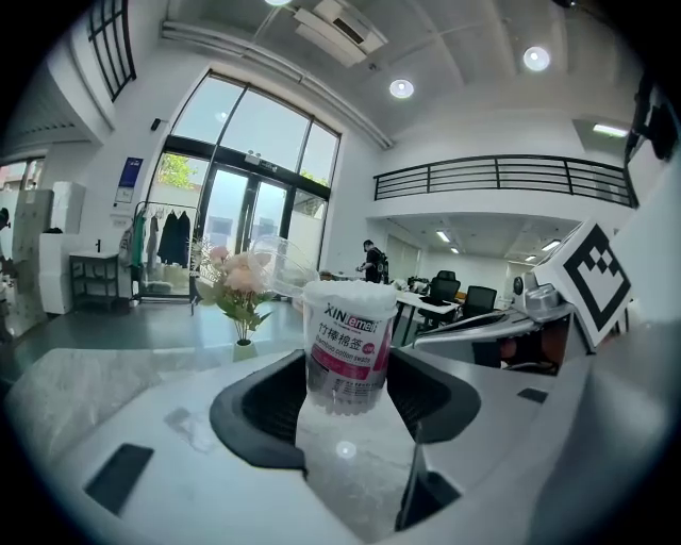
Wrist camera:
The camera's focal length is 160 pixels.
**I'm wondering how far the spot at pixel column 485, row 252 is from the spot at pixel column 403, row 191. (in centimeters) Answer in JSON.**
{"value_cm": 462.4}

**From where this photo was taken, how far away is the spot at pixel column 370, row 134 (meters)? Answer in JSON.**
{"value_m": 3.568}

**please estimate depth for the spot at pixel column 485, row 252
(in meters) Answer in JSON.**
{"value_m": 5.192}

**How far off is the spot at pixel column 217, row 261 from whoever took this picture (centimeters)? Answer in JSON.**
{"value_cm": 25.6}

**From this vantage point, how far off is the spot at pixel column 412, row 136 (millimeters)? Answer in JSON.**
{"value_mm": 3369}

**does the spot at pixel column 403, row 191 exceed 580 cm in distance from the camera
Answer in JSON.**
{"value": false}

